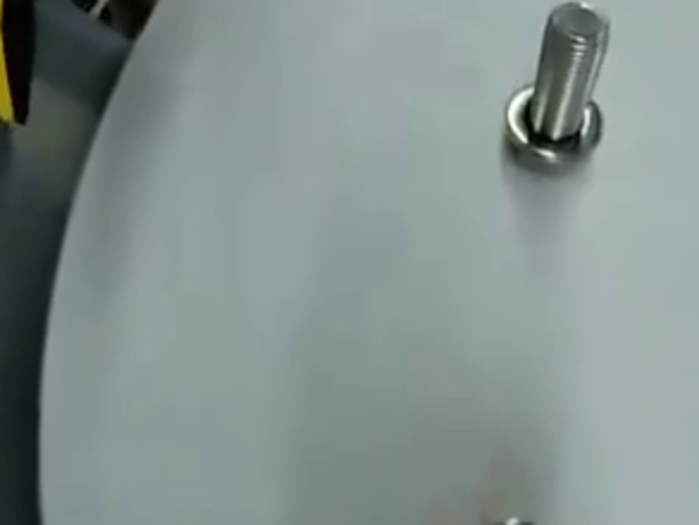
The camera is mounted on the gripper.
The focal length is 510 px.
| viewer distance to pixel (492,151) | 7 inches |
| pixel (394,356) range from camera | 7 inches |
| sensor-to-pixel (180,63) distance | 10 inches |
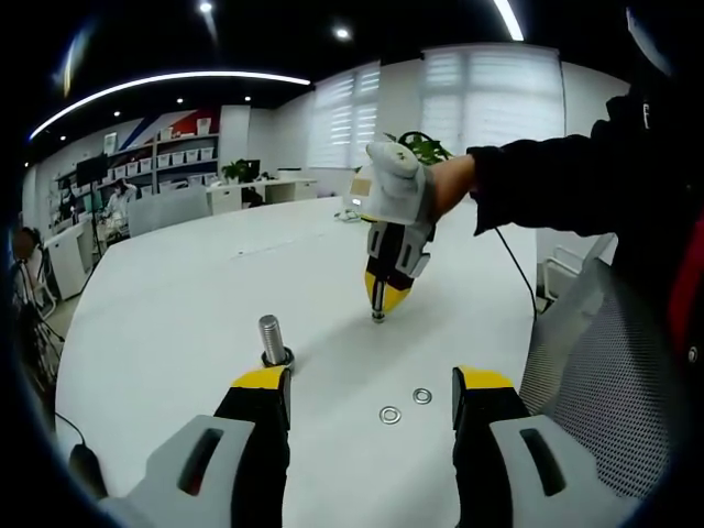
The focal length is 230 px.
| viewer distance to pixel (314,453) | 6 inches |
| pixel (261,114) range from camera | 169 inches |
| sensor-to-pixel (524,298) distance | 15 inches |
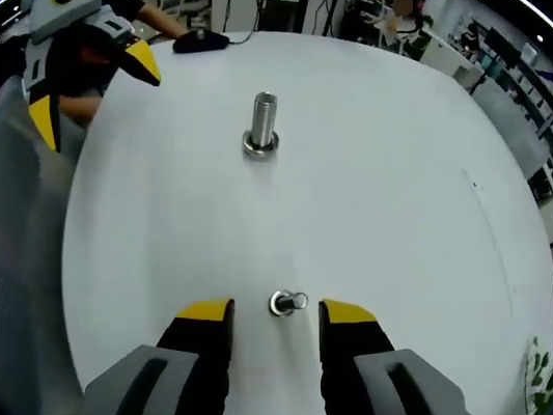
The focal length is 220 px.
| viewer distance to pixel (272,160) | 9 inches |
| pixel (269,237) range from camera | 7 inches |
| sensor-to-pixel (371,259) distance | 7 inches |
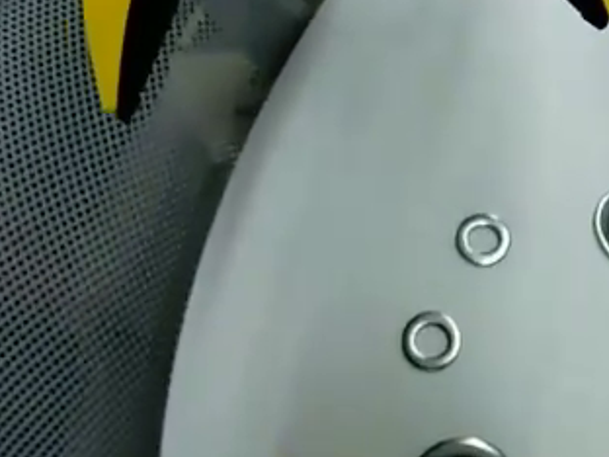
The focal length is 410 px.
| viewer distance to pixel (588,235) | 5 inches |
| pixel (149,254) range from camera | 7 inches |
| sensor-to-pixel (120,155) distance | 7 inches |
